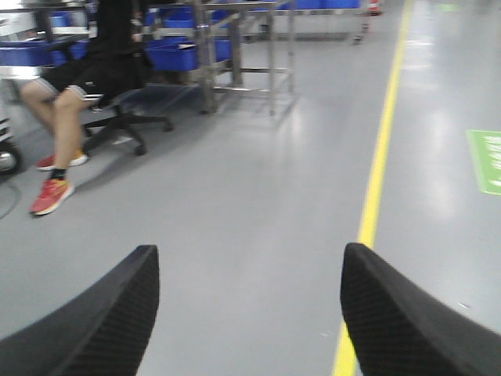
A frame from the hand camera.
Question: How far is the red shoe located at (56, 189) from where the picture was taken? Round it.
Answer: 1.9 metres

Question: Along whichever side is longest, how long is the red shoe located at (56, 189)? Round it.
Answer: 0.2 metres

